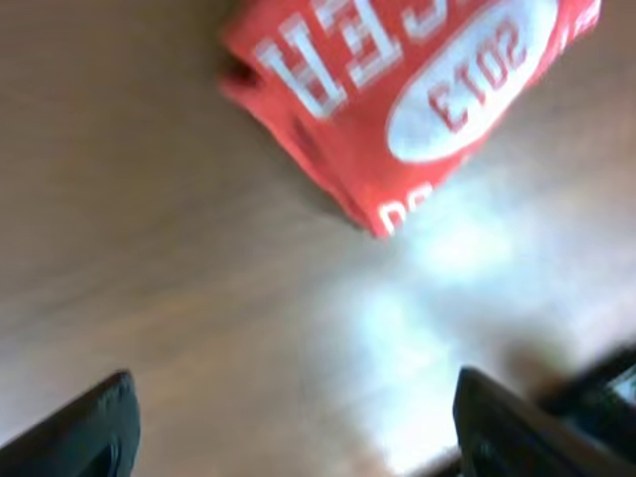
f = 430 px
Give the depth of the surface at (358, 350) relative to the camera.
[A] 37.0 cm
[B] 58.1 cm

A

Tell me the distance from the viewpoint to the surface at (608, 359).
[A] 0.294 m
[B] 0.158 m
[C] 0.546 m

C

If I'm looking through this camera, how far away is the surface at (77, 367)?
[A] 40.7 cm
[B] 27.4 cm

B

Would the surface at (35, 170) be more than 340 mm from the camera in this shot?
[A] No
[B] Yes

A

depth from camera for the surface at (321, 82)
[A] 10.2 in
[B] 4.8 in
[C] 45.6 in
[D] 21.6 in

A

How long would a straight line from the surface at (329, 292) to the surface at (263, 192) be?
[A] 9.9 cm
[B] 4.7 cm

A

